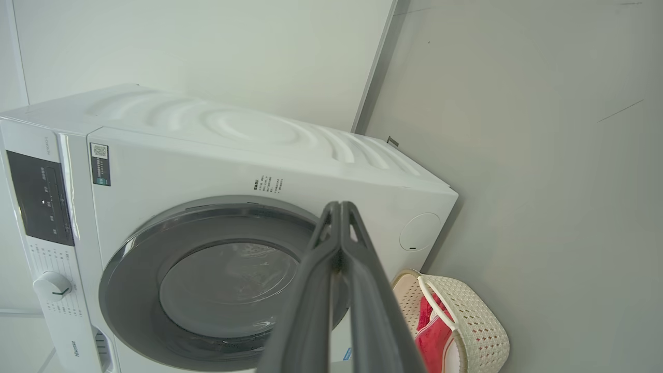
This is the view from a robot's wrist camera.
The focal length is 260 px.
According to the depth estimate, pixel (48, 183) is 351 mm from the camera.
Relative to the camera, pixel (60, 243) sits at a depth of 391 mm.
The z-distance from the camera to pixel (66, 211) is 372 mm.
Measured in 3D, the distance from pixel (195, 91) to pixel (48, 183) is 633 mm.
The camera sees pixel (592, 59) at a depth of 329 mm.
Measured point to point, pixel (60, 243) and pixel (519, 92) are 836 mm apart.
